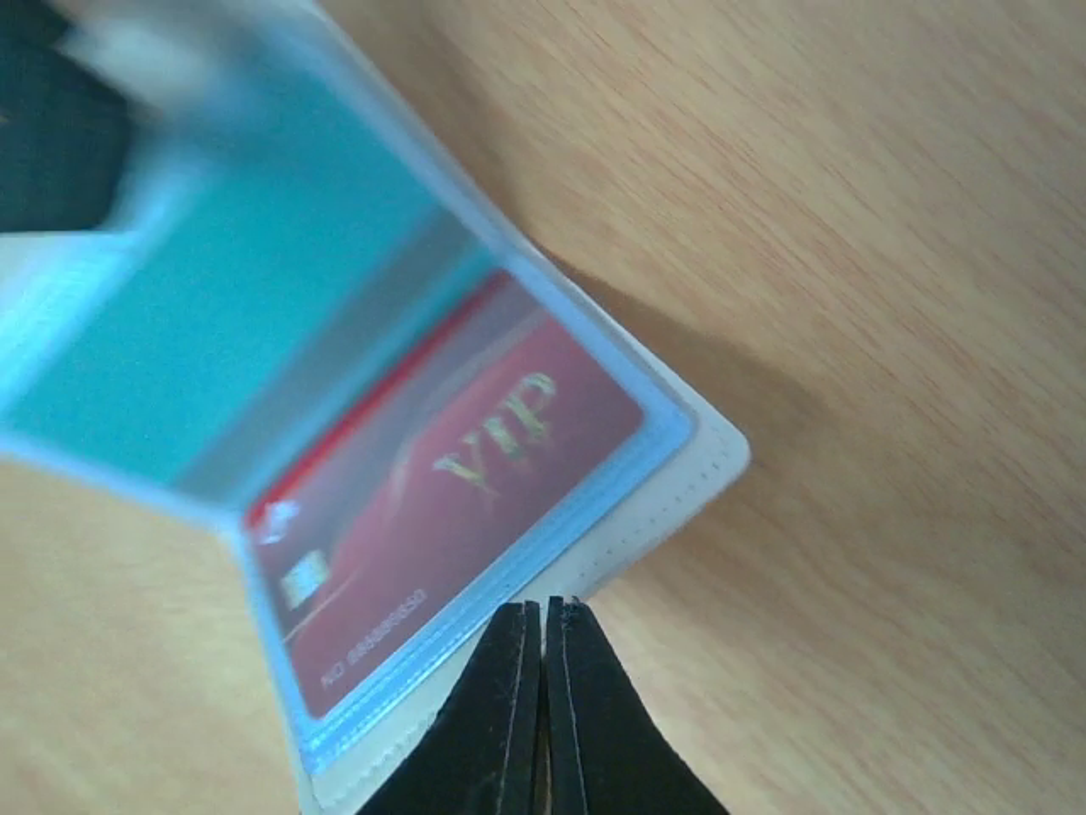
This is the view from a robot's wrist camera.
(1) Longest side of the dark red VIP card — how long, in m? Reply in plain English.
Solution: Somewhere around 0.083m.
